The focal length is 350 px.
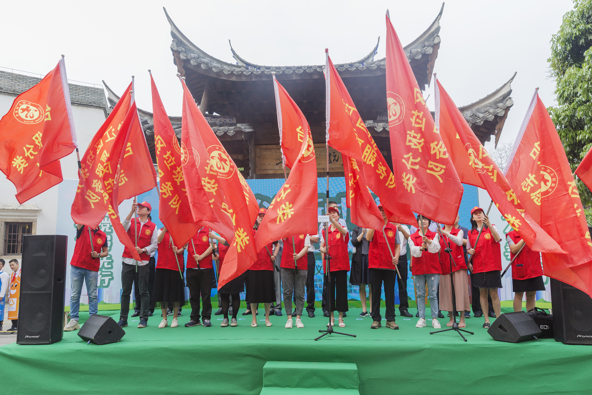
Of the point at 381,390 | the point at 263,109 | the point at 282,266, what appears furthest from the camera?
the point at 263,109

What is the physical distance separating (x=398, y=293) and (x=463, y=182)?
10.6 ft

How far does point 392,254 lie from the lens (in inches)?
198

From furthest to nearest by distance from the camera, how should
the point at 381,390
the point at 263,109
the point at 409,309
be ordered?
the point at 263,109, the point at 409,309, the point at 381,390

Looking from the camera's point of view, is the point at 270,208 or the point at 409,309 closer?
the point at 270,208

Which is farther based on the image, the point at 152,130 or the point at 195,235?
the point at 152,130

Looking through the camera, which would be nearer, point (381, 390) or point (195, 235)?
point (381, 390)

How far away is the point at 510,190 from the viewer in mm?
4043

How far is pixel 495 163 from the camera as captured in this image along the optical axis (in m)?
4.04

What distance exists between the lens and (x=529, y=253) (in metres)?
4.75

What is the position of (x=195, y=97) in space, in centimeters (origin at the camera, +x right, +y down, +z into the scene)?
(-253, -252, 870)

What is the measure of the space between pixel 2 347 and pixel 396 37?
583 cm

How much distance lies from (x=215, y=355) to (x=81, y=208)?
2449 mm

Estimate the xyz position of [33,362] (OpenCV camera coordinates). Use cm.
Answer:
(-285, 180, 377)

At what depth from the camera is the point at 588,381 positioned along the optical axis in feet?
11.4

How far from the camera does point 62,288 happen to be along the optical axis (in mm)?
4309

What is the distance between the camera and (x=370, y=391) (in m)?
3.59

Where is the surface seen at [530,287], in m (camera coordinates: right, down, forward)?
(3.22, 1.24, 4.76)

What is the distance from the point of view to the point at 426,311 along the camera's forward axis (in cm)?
667

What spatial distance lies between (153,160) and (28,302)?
6.95 m

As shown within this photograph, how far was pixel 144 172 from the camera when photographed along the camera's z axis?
16.6ft

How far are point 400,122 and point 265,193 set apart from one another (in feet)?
13.4

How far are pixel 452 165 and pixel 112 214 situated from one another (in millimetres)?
4013
